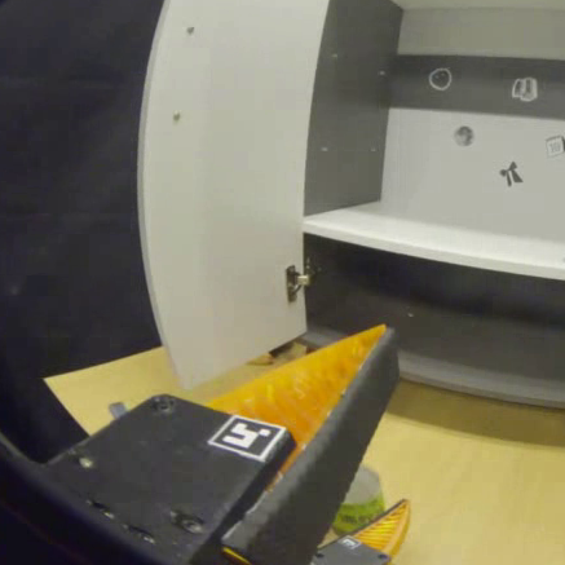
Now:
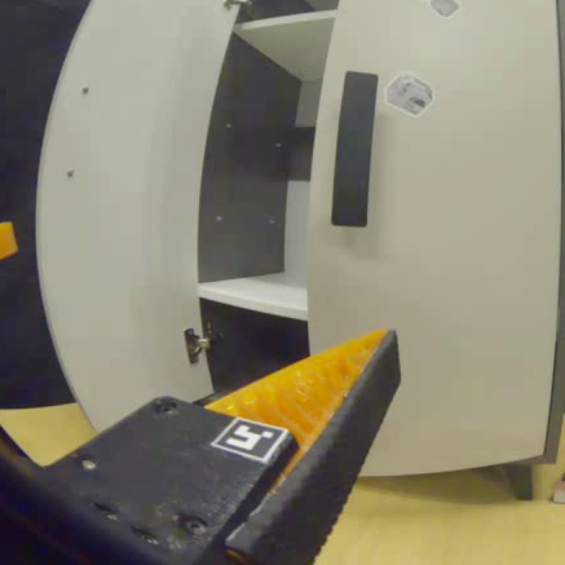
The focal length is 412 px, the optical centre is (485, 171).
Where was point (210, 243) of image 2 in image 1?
[315, 176]
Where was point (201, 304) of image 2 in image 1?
[304, 239]
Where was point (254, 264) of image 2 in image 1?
[353, 193]
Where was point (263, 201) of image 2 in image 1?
[365, 129]
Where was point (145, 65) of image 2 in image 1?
[251, 0]
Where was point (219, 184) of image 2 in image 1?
[326, 117]
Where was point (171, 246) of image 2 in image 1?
[277, 181]
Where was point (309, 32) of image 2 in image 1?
out of view
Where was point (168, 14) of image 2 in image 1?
out of view
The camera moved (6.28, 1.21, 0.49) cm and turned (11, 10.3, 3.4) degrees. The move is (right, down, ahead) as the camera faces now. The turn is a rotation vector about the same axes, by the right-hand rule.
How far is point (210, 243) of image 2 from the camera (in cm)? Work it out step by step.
Match in image 1: (315, 176)
Lens distortion: too large to triangulate
Estimated depth ≈ 52.7 cm
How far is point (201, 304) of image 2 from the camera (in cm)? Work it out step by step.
Match in image 1: (304, 239)
Lens distortion: too large to triangulate
Estimated depth ≈ 48.6 cm
